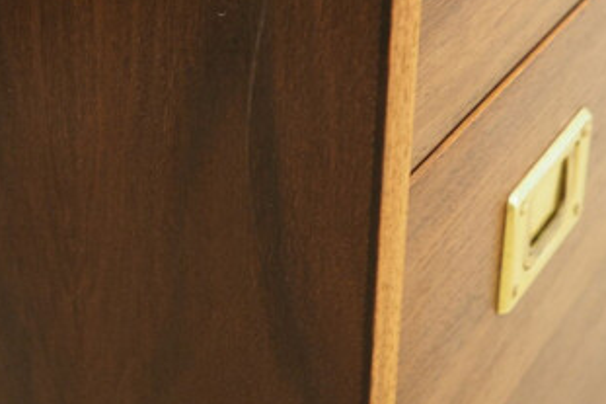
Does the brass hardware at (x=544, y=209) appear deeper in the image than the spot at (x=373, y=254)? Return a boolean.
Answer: True
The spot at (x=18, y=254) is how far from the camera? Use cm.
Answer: Maybe 80.5 centimeters.
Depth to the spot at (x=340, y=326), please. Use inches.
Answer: About 29.7 inches from the camera.
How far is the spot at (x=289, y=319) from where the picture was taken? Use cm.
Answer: It's roughly 76.0 centimeters from the lens.
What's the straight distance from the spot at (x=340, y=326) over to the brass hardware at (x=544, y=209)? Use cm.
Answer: My estimate is 16.8 centimeters.
